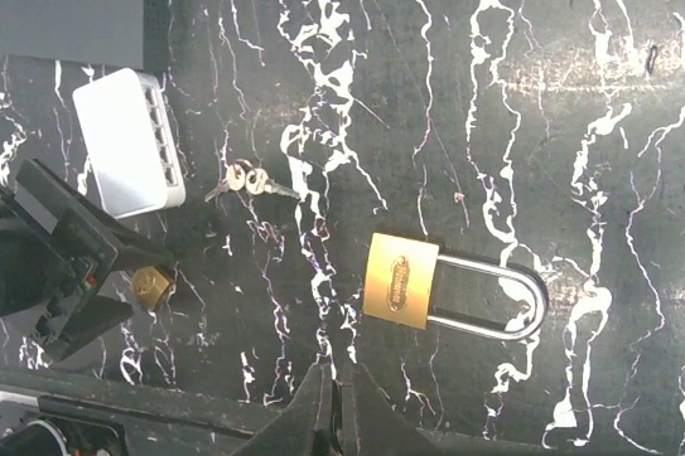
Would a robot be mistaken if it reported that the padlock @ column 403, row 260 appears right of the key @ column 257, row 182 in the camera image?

no

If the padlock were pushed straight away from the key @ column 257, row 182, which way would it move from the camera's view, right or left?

right

